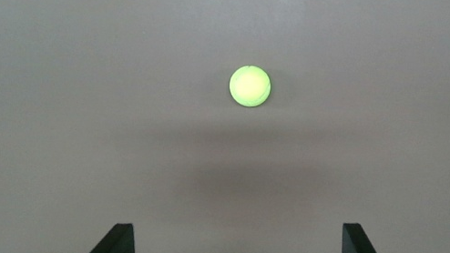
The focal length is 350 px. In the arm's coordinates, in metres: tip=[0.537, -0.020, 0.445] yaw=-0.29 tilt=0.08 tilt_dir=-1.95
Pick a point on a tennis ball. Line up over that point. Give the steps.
Tennis ball: pixel (249, 86)
Spot straight below the gripper: (256, 92)
Gap right in the image: about -0.011 m
Gap up in the image: about 0.010 m
Image right, in the arm's axes = (cos(yaw), sin(yaw)) = (cos(-0.29), sin(-0.29)) = (0.958, -0.286)
Image up, in the arm's axes = (-sin(yaw), cos(yaw)) = (0.286, 0.958)
Move = gap right * image right + gap up * image up = -0.011 * (0.958, -0.286) + 0.010 * (0.286, 0.958) = (-0.008, 0.013) m
Goal = tip + move = (0.537, -0.020) + (-0.008, 0.013) = (0.529, -0.007) m
Length of the move = sqrt((-0.008)^2 + 0.013^2) = 0.015 m
Lined up before the move (within 0.02 m)? 0.015 < 0.02, so yes
